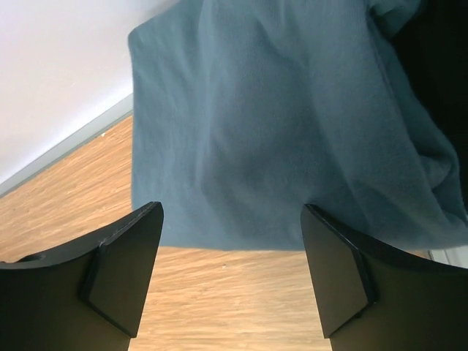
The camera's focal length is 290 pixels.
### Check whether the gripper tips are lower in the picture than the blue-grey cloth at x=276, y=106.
Yes.

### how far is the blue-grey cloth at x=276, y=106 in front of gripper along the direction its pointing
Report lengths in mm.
About 46 mm.

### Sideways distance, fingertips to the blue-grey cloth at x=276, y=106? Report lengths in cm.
Best guess: 2.5 cm to the right.

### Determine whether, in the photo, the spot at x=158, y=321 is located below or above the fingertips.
In the photo, the spot at x=158, y=321 is below the fingertips.

